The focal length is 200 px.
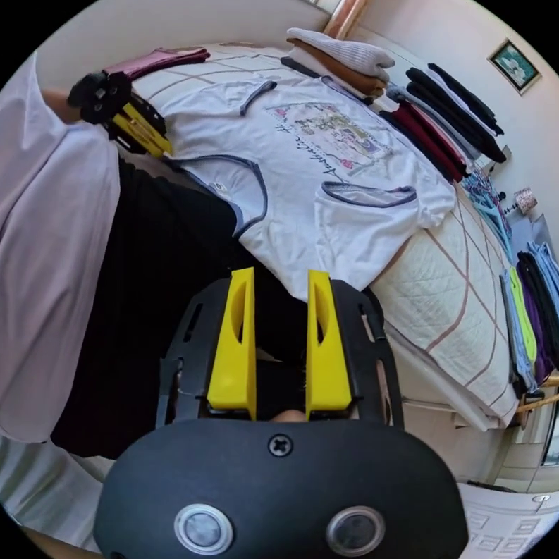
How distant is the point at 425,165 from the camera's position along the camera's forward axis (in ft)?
1.526

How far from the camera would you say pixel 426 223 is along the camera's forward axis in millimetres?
297

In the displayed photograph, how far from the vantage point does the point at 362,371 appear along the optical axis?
0.065 metres

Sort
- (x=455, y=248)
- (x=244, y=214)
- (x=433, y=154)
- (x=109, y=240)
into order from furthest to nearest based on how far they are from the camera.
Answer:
1. (x=433, y=154)
2. (x=455, y=248)
3. (x=244, y=214)
4. (x=109, y=240)

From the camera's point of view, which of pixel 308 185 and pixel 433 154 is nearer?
pixel 308 185

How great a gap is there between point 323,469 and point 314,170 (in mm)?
331

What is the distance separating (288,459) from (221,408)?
3.0 centimetres

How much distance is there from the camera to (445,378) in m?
0.325

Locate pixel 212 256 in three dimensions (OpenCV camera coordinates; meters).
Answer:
(-0.074, -0.026, 0.212)

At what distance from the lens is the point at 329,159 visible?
0.956ft

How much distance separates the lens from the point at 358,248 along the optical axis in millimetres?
255

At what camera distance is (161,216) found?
7.66 inches

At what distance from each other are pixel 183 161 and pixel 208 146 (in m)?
0.063

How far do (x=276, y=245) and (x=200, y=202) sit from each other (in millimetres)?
112

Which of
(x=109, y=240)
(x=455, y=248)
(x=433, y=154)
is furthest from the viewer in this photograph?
(x=433, y=154)

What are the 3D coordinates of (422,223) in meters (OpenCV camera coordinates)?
(0.251, -0.104, 0.289)

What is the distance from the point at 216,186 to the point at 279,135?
0.448 feet

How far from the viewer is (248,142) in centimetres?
27.3

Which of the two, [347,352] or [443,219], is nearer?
[347,352]

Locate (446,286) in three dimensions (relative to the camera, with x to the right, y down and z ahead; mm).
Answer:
(304, 6, 283)

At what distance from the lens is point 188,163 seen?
1.016ft

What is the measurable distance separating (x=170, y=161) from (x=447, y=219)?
62.1 centimetres
